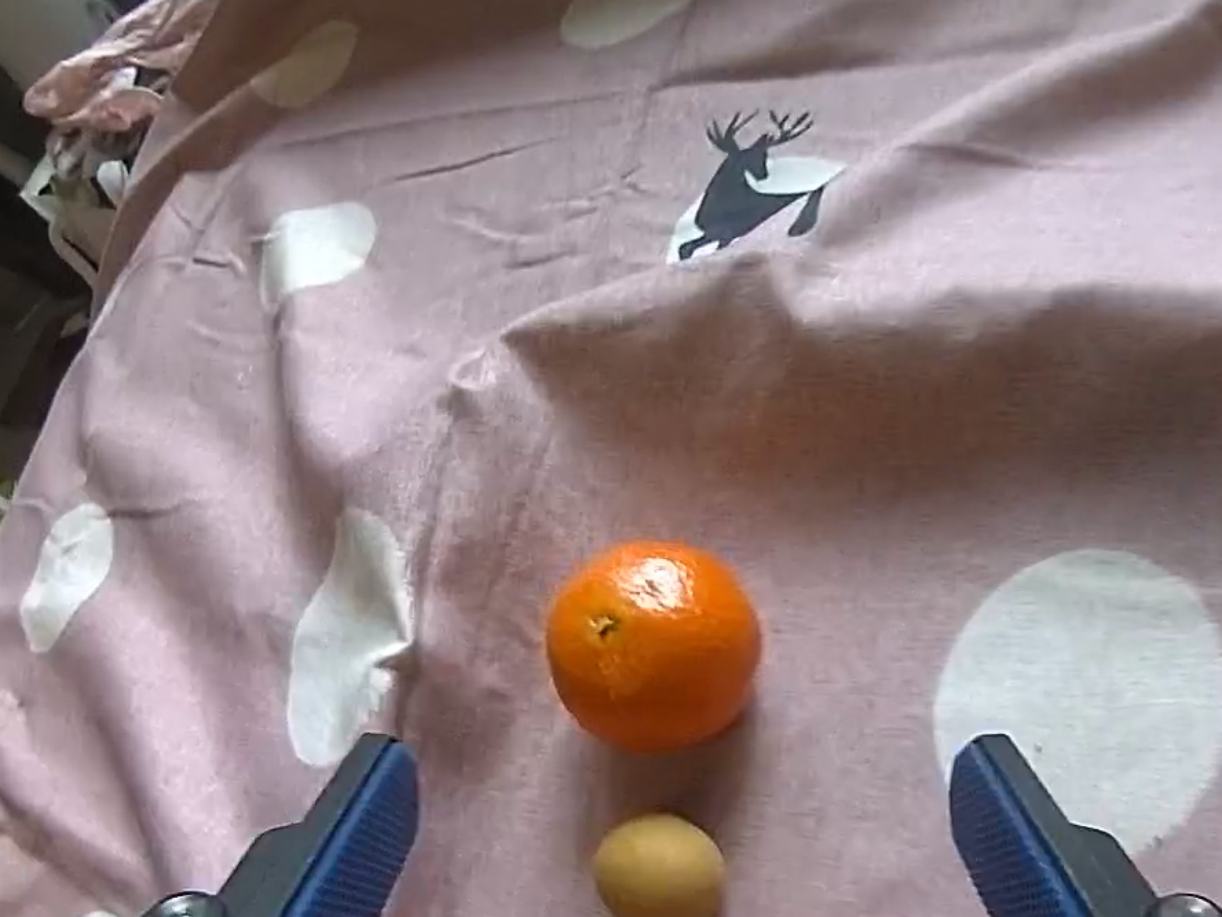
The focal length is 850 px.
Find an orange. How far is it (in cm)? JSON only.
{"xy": [655, 629], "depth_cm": 16.7}
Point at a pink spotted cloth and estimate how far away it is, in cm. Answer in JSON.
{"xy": [1182, 69], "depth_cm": 22.0}
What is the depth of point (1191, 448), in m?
0.171
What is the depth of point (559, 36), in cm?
35.1
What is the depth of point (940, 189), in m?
0.215
